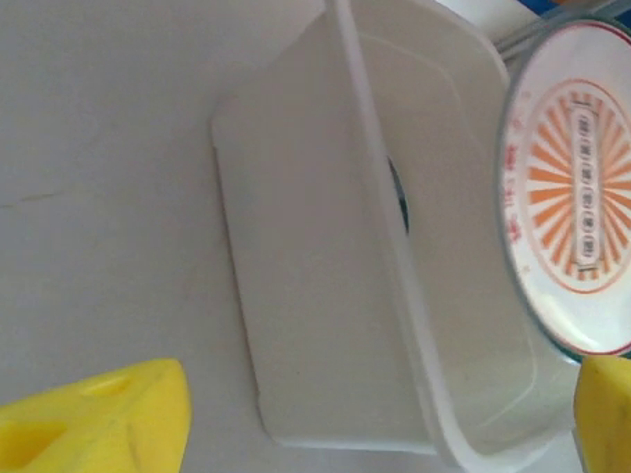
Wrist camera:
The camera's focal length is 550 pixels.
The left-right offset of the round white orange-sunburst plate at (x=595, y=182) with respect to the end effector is 118 millimetres right.
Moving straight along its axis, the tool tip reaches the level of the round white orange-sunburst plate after 197 millimetres.
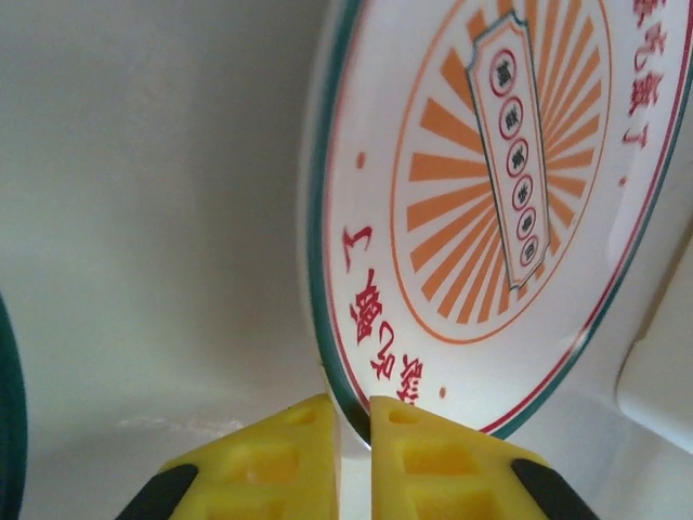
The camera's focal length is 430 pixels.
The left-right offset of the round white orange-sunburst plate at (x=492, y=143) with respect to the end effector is 39 millimetres right.
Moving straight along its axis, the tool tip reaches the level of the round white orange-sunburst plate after 53 millimetres.
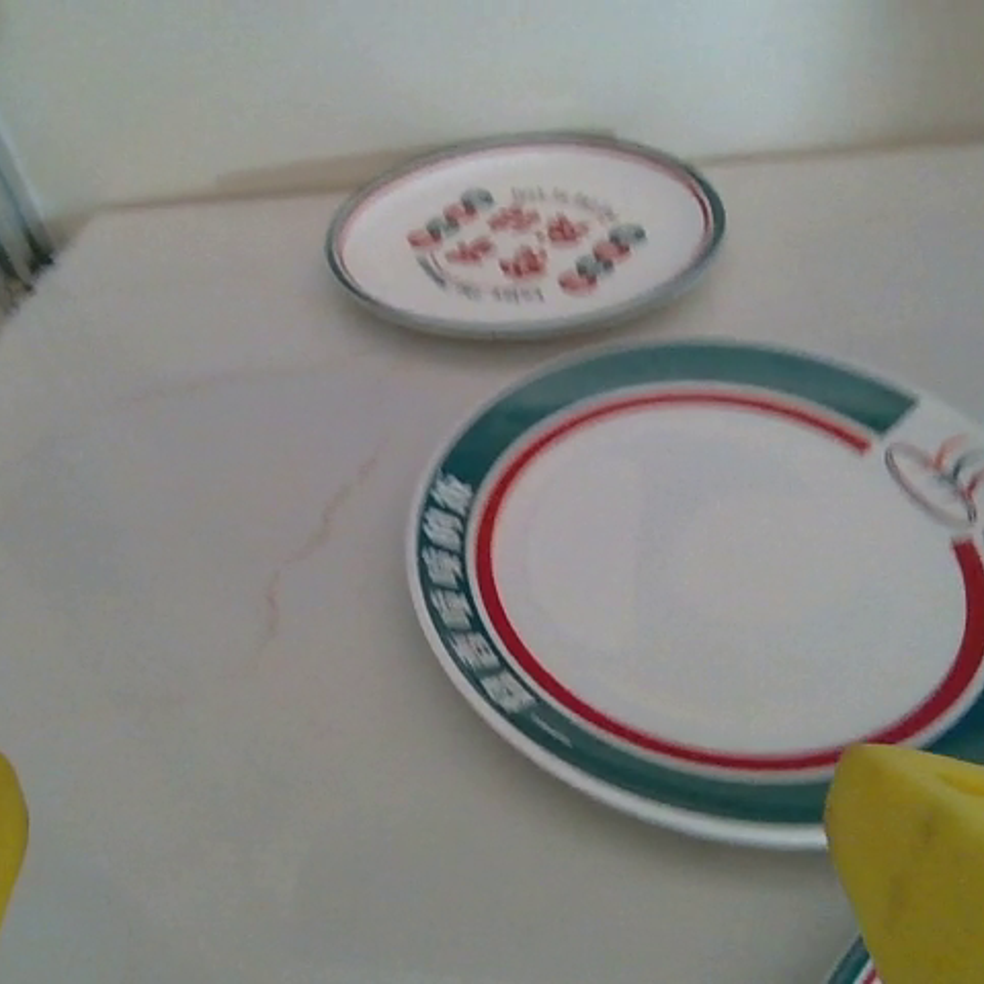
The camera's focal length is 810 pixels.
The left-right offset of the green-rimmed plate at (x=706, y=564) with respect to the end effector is 85 millimetres right.
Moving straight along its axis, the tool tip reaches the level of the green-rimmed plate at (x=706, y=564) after 136 millimetres.
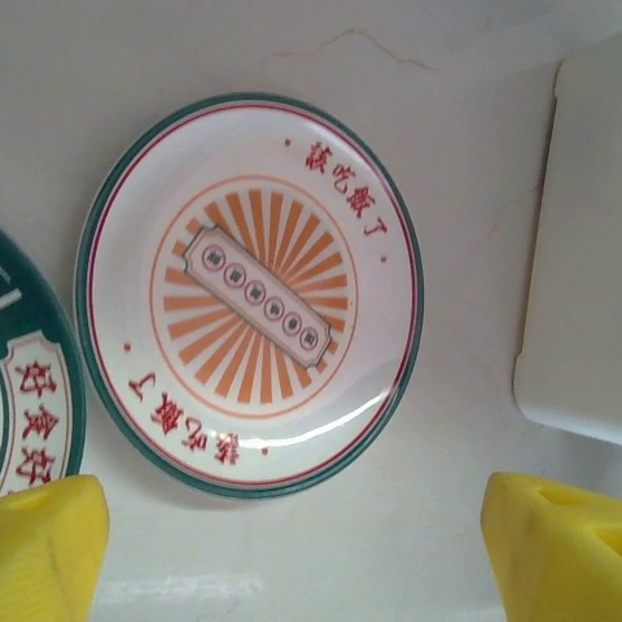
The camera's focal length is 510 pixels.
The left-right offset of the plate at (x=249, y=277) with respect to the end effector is 19 millimetres left.
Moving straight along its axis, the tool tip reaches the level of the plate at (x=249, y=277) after 147 millimetres.
